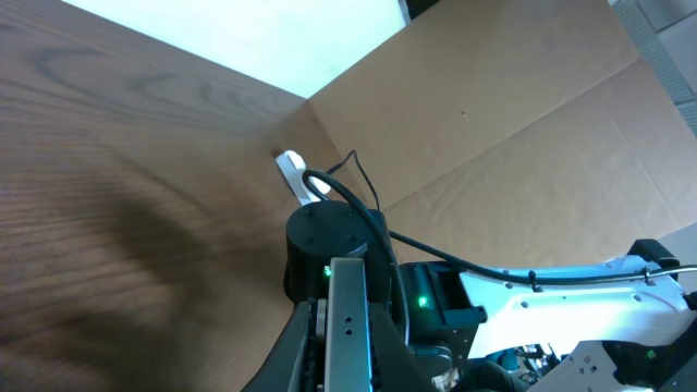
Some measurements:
Tell me the distance from the viewpoint to the cardboard wall at (x=512, y=120). Measure in mm. Digits only.
931
Tell me the distance from the viewpoint to the spot at (x=240, y=353). Measure in mm. Digits only.
354
Tell me the distance from the viewpoint to the spot at (x=61, y=176). Measure in mm. Digits only.
287
Tell me the distance from the viewpoint to the spot at (x=518, y=181). Measure in mm. Digits only.
940
Tell me the distance from the viewpoint to the spot at (x=493, y=25). Measure in mm. Digits only.
925
Tell me the distance from the viewpoint to the spot at (x=486, y=174). Measure in mm. Digits only.
964
Tell me which of the spot at (x=320, y=364) and the spot at (x=150, y=340) is more distant from the lens.
spot at (x=150, y=340)
